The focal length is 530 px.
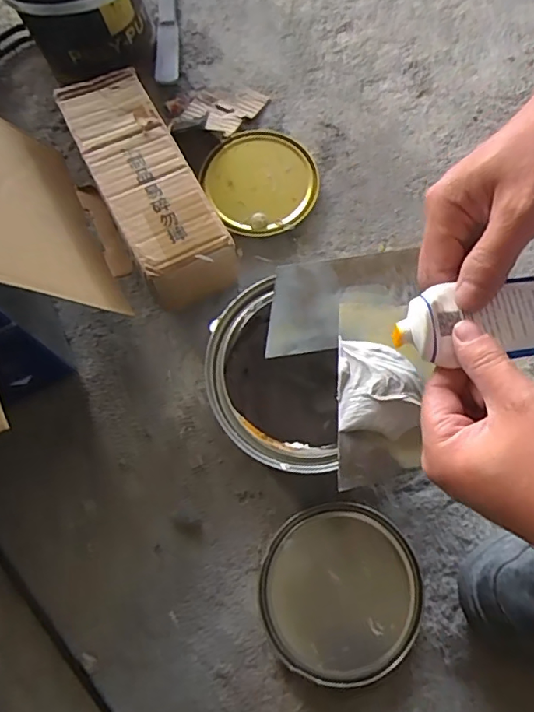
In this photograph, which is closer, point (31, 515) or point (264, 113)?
point (31, 515)

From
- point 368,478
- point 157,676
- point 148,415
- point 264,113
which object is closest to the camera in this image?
point 368,478

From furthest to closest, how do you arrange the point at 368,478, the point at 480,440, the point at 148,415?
the point at 148,415 > the point at 368,478 > the point at 480,440

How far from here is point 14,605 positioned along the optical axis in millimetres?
529

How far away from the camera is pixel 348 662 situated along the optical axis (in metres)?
0.480

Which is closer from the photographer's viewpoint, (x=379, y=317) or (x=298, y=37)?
(x=379, y=317)

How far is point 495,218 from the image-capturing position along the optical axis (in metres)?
0.271

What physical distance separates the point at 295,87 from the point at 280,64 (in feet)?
0.159

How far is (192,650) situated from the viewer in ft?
1.649

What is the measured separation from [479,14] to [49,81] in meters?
0.606

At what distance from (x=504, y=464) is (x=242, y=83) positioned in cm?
63.6

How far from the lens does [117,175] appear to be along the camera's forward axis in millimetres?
543

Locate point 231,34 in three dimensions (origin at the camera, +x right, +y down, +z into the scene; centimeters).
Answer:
(-4.8, -45.6, 72.5)

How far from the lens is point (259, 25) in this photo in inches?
28.63

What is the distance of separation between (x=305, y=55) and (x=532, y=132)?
0.539 meters

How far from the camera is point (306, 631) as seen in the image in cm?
48.8

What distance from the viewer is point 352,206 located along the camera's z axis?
624 mm

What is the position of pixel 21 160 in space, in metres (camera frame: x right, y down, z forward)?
(-0.252, -0.204, 0.554)

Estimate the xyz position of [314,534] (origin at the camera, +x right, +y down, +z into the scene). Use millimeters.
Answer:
(47, 170, 512)

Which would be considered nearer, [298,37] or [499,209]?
[499,209]

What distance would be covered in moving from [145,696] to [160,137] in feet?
1.771

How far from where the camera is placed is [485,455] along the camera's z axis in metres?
0.249
